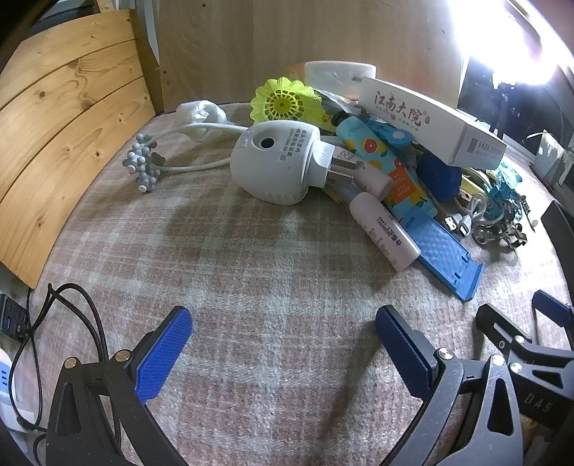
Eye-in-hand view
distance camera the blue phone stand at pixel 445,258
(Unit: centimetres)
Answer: Roughly 11.7 cm.
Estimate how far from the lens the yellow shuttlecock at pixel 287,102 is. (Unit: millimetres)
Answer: 151 mm from the camera.
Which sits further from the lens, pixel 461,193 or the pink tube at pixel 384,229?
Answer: Pixel 461,193.
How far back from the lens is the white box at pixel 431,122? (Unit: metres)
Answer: 0.107 m from the camera.
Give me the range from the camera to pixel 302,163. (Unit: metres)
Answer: Close to 0.110 m.
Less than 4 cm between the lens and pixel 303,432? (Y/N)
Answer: N
